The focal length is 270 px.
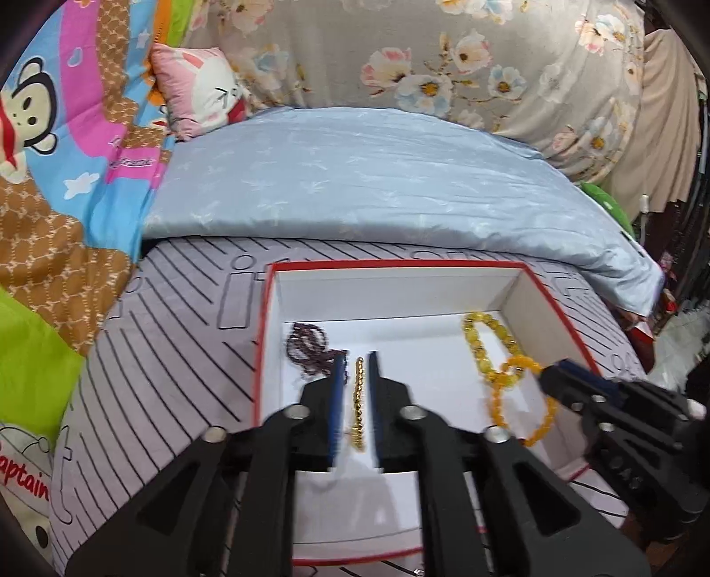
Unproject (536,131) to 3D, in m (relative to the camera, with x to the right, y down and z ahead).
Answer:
(0.757, -0.654, 0.813)

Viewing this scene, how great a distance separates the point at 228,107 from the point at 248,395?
0.871 m

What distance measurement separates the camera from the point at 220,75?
0.582 metres

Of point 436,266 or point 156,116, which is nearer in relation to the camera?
point 436,266

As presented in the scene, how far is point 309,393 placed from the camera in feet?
0.290

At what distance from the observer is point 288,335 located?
0.693 feet

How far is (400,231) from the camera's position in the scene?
313 millimetres

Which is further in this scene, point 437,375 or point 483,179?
point 483,179

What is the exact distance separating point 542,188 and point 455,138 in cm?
35.2

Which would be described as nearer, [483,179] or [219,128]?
[483,179]

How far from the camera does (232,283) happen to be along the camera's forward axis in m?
0.259

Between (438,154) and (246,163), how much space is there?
44.2cm

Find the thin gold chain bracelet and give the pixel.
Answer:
(358, 391)

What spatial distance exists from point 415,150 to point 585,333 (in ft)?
1.726

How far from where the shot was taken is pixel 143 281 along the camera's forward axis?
245mm

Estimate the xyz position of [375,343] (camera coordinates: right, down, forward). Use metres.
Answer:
(0.017, 0.046, 0.223)

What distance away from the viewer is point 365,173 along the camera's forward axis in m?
0.417

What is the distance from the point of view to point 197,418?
156 mm
